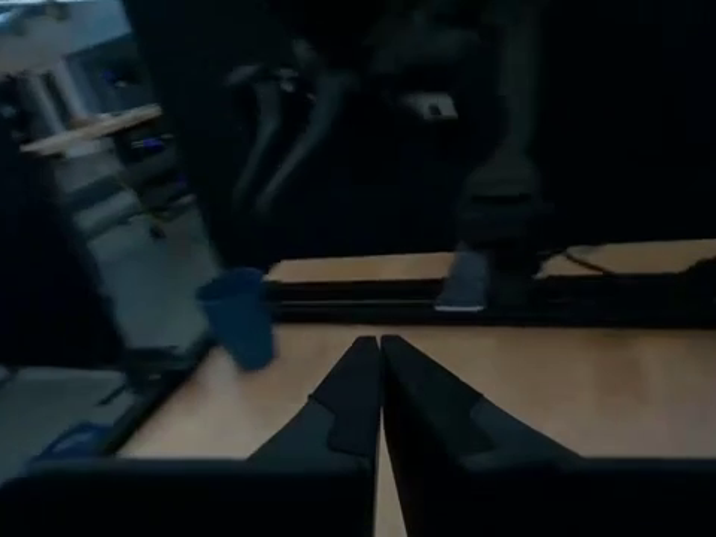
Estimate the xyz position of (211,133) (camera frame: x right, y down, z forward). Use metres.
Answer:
(-0.379, -0.347, 1.227)

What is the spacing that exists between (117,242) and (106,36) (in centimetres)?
160.6

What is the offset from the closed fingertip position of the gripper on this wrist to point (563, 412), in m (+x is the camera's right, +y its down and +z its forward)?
(0.174, 0.105, 0.317)

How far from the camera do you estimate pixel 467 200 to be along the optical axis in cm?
51.2

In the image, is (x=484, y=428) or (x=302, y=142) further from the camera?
(x=302, y=142)

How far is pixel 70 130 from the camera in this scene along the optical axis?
290.6 cm

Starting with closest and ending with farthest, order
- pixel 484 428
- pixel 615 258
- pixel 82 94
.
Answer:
pixel 484 428, pixel 615 258, pixel 82 94

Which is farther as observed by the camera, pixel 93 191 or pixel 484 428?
pixel 93 191

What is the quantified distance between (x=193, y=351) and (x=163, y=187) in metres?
3.33

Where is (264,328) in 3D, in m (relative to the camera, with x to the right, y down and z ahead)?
(-0.107, 0.069, 0.548)

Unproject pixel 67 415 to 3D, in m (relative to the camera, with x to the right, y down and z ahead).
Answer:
(-1.185, 0.601, 1.892)

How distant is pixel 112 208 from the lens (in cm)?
324.2

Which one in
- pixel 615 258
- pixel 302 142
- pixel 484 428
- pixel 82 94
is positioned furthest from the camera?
pixel 82 94

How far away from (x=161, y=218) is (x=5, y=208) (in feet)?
6.96

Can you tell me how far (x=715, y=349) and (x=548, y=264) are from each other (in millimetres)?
220

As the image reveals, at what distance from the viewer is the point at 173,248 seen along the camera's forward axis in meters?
3.42

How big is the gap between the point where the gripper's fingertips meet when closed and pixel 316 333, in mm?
506

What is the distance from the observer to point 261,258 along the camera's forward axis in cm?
136.4

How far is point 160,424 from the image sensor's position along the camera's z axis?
496 mm

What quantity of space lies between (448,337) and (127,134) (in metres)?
3.39

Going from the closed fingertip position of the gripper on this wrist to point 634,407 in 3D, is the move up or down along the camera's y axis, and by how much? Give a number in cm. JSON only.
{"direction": "down", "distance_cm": 9.8}

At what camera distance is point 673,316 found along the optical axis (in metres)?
0.51

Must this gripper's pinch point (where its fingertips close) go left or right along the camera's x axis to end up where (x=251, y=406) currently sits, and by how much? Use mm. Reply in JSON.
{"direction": "left", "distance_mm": 116}

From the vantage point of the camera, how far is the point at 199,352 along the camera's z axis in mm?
591

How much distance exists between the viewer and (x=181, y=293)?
2.67 m

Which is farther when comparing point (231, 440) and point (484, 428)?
point (231, 440)

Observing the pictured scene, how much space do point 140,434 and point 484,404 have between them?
0.50m
